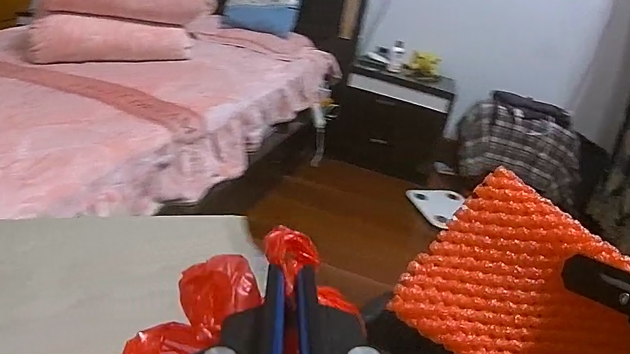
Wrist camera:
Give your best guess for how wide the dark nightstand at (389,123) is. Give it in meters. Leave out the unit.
0.49
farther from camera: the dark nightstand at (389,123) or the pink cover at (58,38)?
dark nightstand
